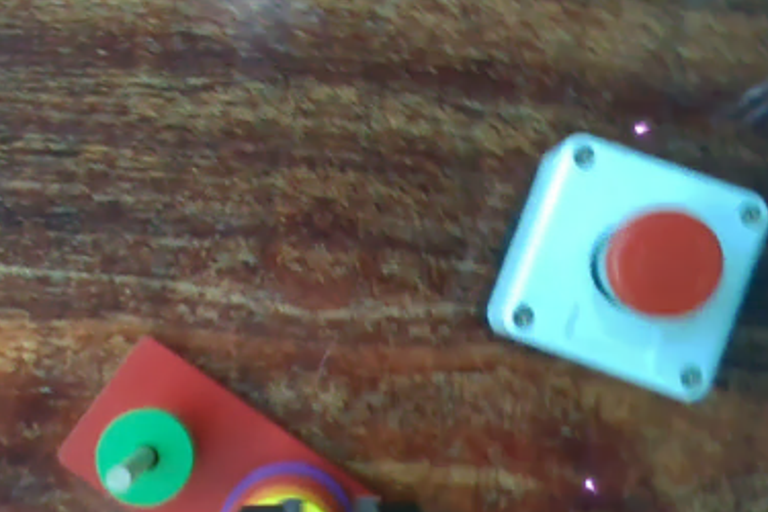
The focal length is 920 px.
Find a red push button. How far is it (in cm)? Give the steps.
Position in the image: (664, 248)
Edges: (605, 264), (721, 264)
Apparent size = 721 - 605 = 116 px
Physical size ≈ 3.3 cm
Depth = focal length · physical size / apparent size = 920 · 3.3 / 116 = 26.2 cm
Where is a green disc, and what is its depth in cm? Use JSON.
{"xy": [142, 429], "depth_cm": 32.3}
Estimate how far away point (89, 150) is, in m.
0.366
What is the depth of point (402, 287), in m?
0.365
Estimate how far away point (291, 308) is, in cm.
36.4
